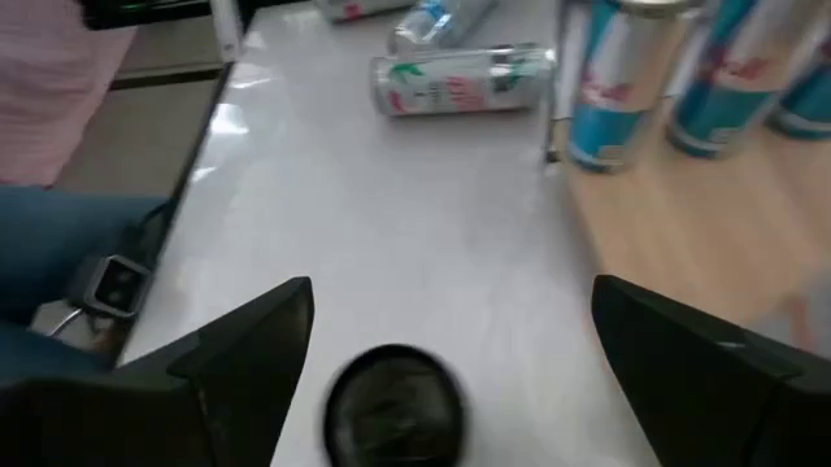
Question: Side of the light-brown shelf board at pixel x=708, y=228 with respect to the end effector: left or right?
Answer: Right.

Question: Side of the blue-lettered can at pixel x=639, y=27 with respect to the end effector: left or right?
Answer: Right.

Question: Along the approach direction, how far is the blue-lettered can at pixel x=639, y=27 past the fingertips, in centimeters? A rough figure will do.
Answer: 13 cm.

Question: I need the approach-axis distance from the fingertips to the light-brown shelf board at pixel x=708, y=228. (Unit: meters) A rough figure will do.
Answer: 0.16 m.

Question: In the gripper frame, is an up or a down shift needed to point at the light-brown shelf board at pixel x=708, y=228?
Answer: Down.

